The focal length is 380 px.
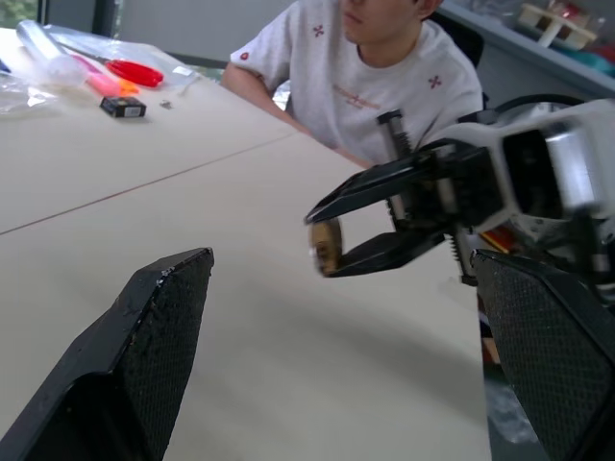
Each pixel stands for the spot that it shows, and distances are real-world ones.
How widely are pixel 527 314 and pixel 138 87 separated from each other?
1.952 feet

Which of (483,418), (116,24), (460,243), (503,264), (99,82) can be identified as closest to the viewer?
(503,264)

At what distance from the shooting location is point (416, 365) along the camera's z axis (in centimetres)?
31.1

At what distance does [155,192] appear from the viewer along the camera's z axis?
1.197ft

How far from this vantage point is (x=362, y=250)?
0.678 ft

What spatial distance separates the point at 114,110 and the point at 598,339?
500 mm

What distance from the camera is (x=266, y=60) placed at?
2.571 feet

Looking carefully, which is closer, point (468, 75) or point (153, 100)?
point (153, 100)

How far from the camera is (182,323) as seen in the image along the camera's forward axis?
7.9cm

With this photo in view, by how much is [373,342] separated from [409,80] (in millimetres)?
605

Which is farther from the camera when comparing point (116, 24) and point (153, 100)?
point (116, 24)

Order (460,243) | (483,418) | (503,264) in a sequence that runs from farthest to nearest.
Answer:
(483,418)
(460,243)
(503,264)

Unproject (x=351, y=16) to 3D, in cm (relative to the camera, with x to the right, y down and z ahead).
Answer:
(7.5, -37.6, 64.9)

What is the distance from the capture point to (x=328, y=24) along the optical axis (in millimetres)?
742

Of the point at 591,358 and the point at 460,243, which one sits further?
the point at 460,243

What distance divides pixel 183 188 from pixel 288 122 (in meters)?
0.422

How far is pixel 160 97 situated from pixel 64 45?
0.140m

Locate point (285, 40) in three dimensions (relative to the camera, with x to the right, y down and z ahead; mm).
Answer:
(-46, -399, 777)

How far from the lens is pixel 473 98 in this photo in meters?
0.750

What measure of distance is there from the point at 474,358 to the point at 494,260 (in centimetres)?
30.0

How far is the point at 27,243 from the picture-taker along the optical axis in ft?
0.839

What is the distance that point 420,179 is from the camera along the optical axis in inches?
7.64

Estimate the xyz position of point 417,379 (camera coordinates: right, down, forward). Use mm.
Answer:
(87, 117, 298)
